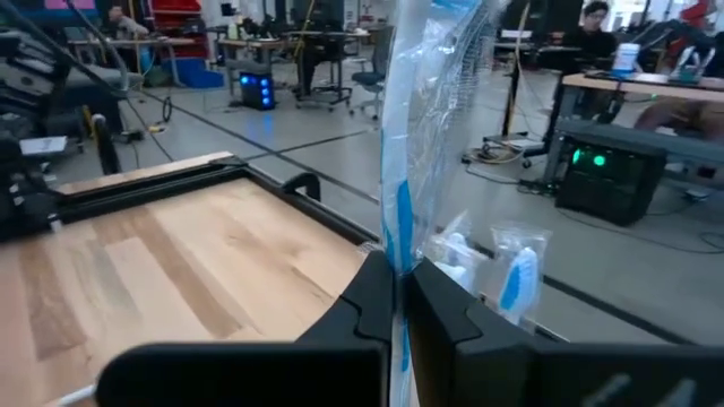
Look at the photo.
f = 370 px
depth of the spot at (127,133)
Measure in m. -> approx. 3.57 meters
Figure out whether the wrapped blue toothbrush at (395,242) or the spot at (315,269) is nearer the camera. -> the wrapped blue toothbrush at (395,242)
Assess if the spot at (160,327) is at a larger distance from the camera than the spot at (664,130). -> no
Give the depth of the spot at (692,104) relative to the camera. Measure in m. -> approx. 2.33 meters
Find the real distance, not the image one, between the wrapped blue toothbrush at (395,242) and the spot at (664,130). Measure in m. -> approx. 3.11 meters
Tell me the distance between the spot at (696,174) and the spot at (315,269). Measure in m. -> approx. 3.13 meters
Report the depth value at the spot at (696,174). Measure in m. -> approx. 2.50 meters
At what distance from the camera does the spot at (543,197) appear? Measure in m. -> approx. 2.76 meters
